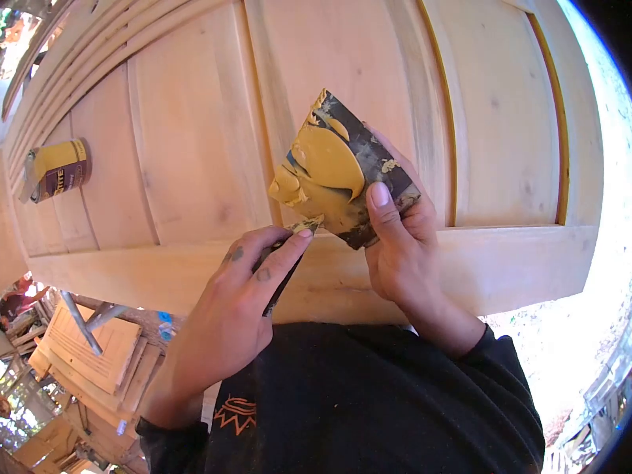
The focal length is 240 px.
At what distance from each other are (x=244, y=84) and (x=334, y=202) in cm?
18.4

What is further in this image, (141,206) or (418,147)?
(141,206)

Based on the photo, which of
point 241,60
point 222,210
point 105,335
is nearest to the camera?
point 241,60

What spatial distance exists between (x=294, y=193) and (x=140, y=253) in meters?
0.339

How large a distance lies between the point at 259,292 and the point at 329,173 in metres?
0.102

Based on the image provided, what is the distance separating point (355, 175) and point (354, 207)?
3.1 centimetres

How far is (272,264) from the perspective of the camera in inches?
6.83

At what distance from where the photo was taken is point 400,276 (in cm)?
16.6

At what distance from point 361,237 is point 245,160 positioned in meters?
0.166

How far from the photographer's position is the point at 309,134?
0.550ft

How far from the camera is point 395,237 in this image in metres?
0.165

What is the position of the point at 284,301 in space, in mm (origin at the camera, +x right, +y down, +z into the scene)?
(-42, 89, 324)

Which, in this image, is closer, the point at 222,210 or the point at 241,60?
the point at 241,60

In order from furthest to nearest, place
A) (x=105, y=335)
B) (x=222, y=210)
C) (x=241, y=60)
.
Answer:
(x=105, y=335), (x=222, y=210), (x=241, y=60)

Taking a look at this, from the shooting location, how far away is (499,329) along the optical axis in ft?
4.338

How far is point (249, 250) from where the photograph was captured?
0.181m

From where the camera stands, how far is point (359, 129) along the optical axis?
0.155m

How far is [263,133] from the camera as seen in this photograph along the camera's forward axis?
26.1 centimetres

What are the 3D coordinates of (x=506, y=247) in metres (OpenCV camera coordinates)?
(0.263, 0.010, 0.257)

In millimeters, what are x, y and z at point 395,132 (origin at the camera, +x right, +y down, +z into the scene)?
(89, -114, 240)

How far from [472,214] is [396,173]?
0.562ft

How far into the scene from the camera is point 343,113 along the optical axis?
151 mm
